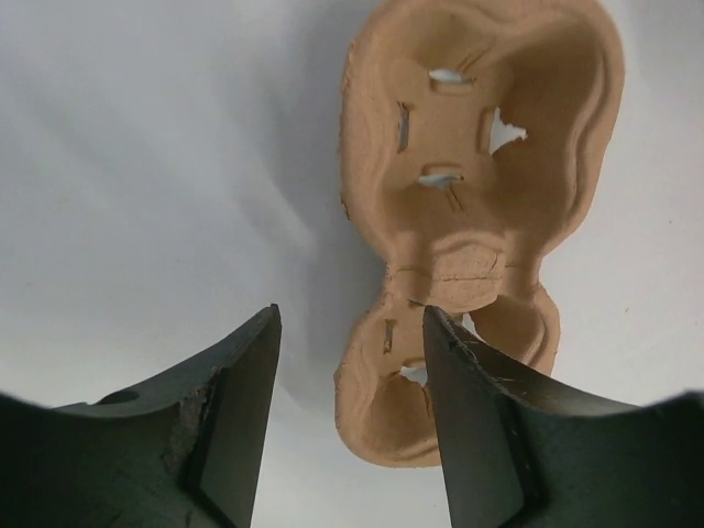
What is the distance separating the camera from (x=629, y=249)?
0.777 feet

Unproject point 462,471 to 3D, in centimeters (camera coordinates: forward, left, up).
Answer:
(9.8, -2.5, -4.7)

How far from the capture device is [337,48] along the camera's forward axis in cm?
17.1

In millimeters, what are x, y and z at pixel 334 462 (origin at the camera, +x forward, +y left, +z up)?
(265, 13, -121)

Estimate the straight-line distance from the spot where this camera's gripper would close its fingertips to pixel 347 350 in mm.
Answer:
39

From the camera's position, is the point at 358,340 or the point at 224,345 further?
the point at 358,340

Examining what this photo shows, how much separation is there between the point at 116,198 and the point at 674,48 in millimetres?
257

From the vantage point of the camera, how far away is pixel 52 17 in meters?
0.151

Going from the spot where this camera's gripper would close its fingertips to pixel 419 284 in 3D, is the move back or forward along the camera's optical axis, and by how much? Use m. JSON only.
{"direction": "forward", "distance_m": 0.028}

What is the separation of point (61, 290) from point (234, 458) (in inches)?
5.74

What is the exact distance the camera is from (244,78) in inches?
6.67

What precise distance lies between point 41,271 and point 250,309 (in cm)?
9.1

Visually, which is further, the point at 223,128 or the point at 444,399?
the point at 223,128

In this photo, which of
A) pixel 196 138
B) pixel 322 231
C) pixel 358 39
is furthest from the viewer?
pixel 322 231

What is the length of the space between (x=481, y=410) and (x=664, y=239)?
0.719ft

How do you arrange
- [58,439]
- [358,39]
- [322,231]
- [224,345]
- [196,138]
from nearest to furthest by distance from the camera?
[58,439] < [224,345] < [358,39] < [196,138] < [322,231]

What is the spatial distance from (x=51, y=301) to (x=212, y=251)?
0.076m

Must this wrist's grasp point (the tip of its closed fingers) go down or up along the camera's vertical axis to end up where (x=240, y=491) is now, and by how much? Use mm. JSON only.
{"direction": "down", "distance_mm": 35}

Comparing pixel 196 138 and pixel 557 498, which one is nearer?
pixel 557 498

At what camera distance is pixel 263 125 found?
178mm

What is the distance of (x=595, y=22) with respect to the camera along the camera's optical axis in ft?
0.468

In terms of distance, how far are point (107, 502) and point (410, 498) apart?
0.919ft

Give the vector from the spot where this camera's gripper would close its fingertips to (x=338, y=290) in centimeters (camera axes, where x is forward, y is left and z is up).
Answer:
(6.7, 0.7, 0.6)

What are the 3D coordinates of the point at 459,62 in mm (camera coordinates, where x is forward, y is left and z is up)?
(165, -40, 79)

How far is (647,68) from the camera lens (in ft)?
0.645

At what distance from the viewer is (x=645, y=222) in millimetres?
231

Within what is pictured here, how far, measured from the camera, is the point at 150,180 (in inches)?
7.05
